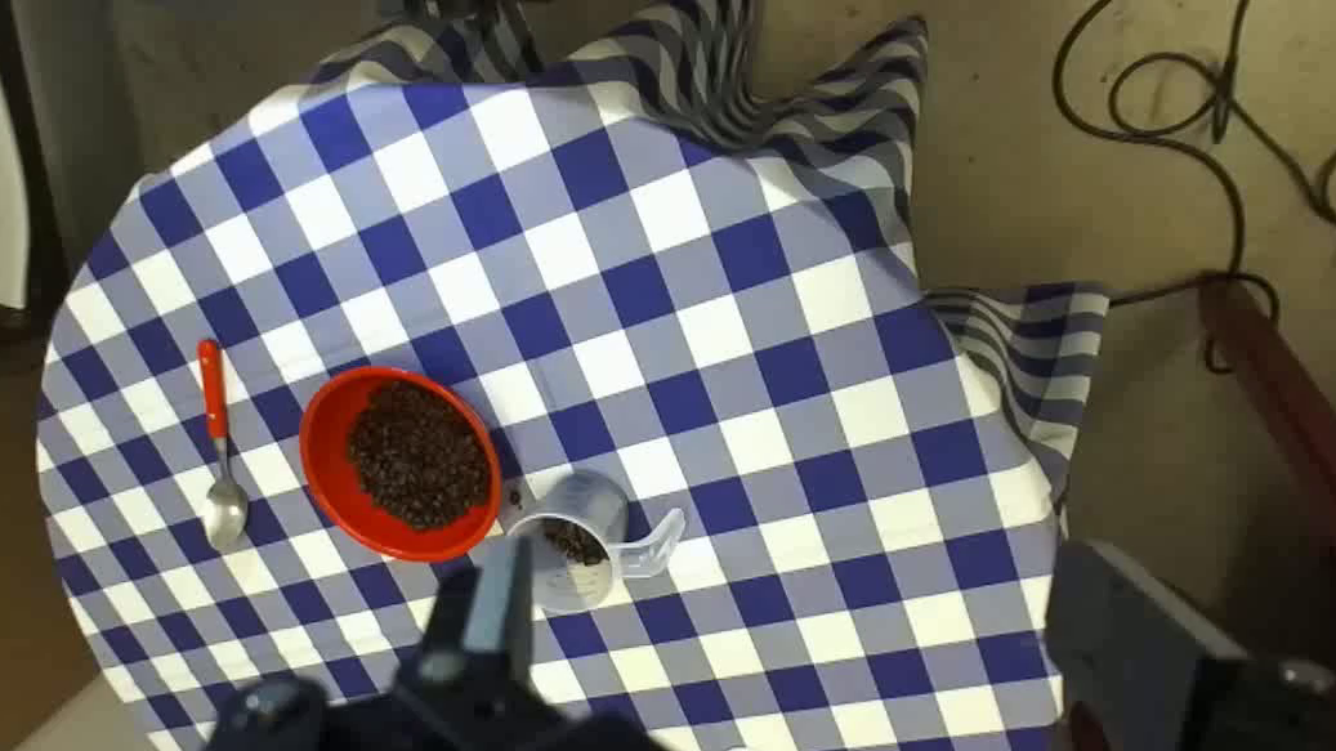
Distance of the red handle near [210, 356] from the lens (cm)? Approx. 75.7 centimetres
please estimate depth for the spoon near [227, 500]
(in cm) Approx. 81.8 centimetres
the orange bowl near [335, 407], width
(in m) Approx. 0.159 metres
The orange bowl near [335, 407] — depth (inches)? Approx. 28.0 inches
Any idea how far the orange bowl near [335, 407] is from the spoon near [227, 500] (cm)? Approx. 17.9 centimetres
